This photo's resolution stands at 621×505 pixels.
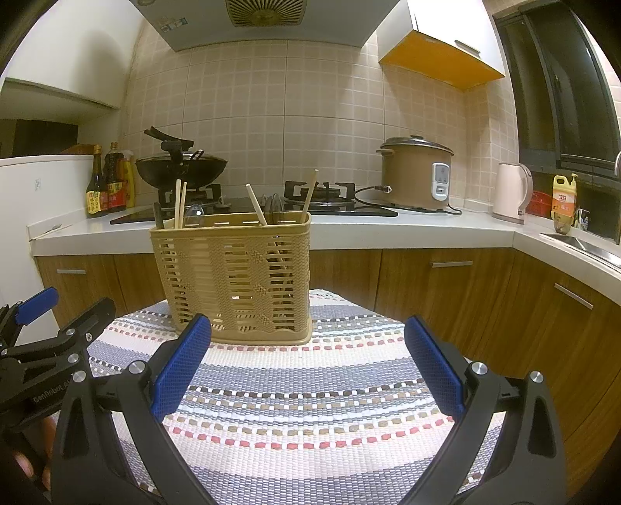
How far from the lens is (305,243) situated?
23.5cm

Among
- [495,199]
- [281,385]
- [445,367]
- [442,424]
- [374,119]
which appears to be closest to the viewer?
[445,367]

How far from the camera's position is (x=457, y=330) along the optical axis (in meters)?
0.610

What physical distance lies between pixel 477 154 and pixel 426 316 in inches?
37.76

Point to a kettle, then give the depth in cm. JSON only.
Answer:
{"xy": [510, 194], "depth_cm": 68.1}

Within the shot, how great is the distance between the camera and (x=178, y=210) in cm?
28.4

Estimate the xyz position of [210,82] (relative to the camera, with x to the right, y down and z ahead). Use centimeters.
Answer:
(-43.3, -74.6, 78.2)

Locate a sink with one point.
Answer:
(582, 244)

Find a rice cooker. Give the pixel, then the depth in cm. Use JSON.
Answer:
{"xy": [417, 174], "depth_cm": 68.0}

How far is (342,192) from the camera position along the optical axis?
79.1cm

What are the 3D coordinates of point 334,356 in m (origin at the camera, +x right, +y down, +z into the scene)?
(0.028, 0.118, 0.252)

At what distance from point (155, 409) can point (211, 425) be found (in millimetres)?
156

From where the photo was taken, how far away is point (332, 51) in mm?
802

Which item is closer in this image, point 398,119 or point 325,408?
point 325,408

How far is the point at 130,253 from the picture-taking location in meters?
0.406

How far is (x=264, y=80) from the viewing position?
819 mm

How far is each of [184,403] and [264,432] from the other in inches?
3.43

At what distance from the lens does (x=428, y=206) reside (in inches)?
27.66

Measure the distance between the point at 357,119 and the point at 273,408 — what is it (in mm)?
1065
